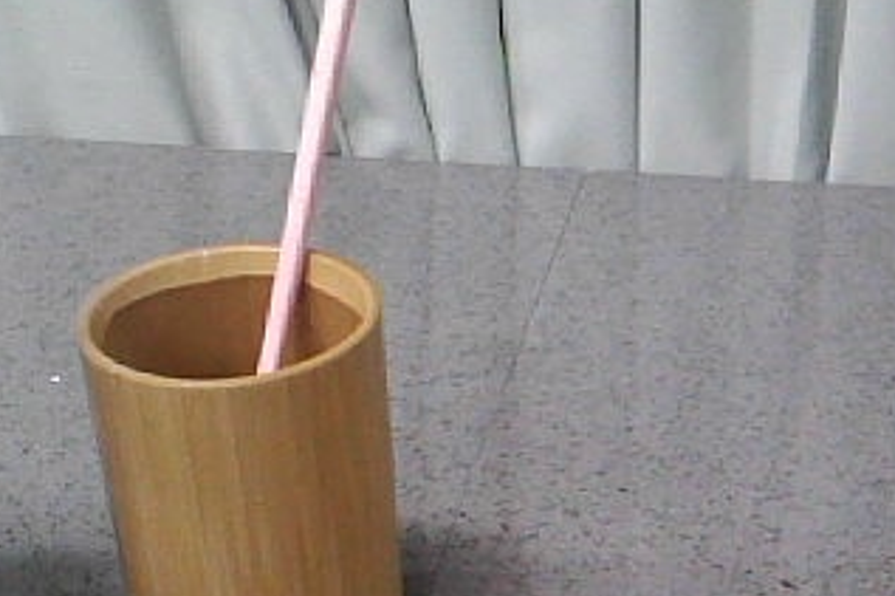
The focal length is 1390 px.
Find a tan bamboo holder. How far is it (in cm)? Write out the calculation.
Pixel: (249, 478)
Opposite edges: (114, 510), (392, 487)
Span in the image = √((392 - 114)² + (510 - 487)²) = 279 px
Actual span ≈ 7.6 cm
Depth = focal length × actual span / span in the image = 1390 × 7.6 / 279 = 37.9 cm
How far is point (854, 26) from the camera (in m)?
0.749
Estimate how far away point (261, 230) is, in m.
0.734
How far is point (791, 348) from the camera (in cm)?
62.8
